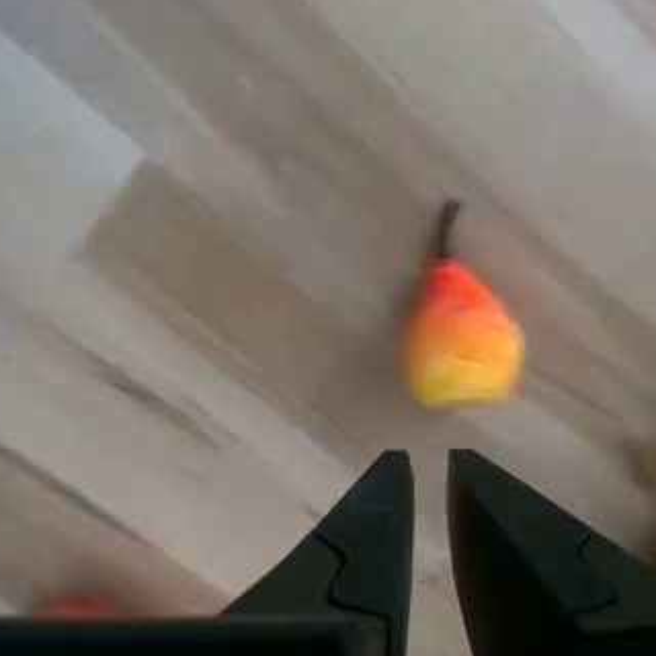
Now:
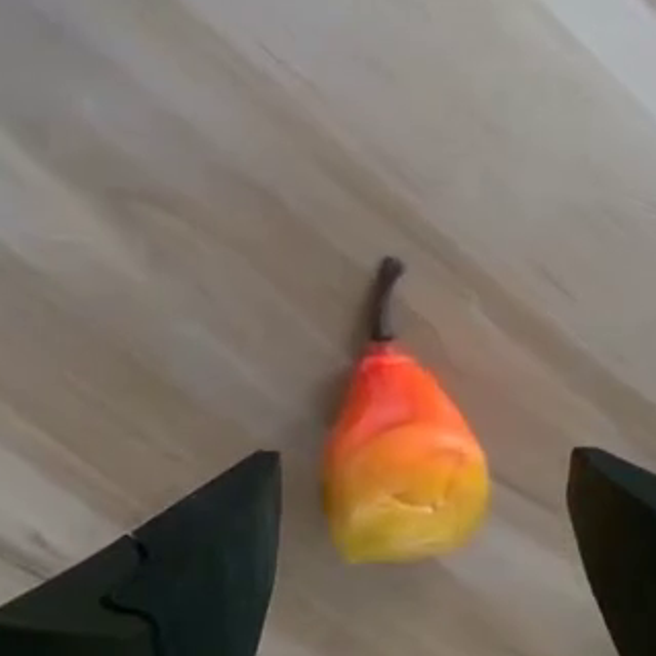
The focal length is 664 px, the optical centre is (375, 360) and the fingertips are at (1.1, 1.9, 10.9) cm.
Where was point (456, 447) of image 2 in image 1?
[500, 324]
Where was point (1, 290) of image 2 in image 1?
[180, 217]
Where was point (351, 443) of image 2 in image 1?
[427, 321]
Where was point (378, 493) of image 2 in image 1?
[446, 353]
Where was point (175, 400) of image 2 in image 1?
[297, 298]
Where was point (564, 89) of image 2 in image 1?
[578, 85]
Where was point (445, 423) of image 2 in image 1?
[492, 309]
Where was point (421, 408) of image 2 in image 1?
[474, 300]
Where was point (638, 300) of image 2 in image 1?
[626, 236]
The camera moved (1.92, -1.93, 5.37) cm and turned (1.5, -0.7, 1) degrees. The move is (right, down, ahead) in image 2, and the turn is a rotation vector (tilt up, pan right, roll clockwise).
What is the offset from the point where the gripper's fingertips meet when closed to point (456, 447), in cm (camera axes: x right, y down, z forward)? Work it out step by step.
Match in image 1: (500, 324)
Lens distortion: small
Without the rotation = (500, 324) rotated by (-1.5, 0.7, -1) degrees = (508, 339)
Parallax in y = 339 − 447 = -108 px
Pixels from centre = 339 − 360 = -21 px
Depth = (focal length × move down − pixels from centre × move ahead) ÷ parallax = (664 × (-1.93) − (-21) × 5.37) ÷ (-108) = (-1281.52 − (-112.77)) ÷ (-108) = -1168.75 ÷ (-108) = 10.8 cm
Right of the camera = (x − centre x) × depth ÷ focal length = (456 − 375) × 10.8 ÷ 664 = 1.3 cm
Down from the camera = (y − centre y) × depth ÷ focal length = (447 − 360) × 10.8 ÷ 664 = 1.4 cm
Offset = (right, down, depth) − fingertips = (1.3, 1.4, 10.8) − (1.1, 1.9, 10.9) = (0.2, -0.5, -0.1) cm
If I closed now, would that point be between the fingertips? yes
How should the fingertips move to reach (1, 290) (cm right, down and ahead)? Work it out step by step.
Match in image 1: (180, 217)
Lens distortion: small
Without the rotation = (180, 217) rotated by (-1.5, 0.7, -1) degrees = (187, 239)
Parallax in x = 187 − 1 = 186 px
Pixels from centre = 187 − 375 = -188 px
Depth = (focal length × move right − pixels from centre × move ahead) ÷ parallax = (664 × 1.92 − (-188) × 5.37) ÷ 186 = (1274.88 − (-1009.56)) ÷ 186 = 2284.44 ÷ 186 = 12.3 cm
Right of the camera = (x − centre x) × depth ÷ focal length = (1 − 375) × 12.3 ÷ 664 = -6.9 cm
Down from the camera = (y − centre y) × depth ÷ focal length = (290 − 360) × 12.3 ÷ 664 = -1.3 cm
Offset = (right, down, depth) − fingertips = (-6.9, -1.3, 12.3) − (1.1, 1.9, 10.9) = (-8.0, -3.2, 1.4) cm
If I closed now, would that point be between the fingertips? no
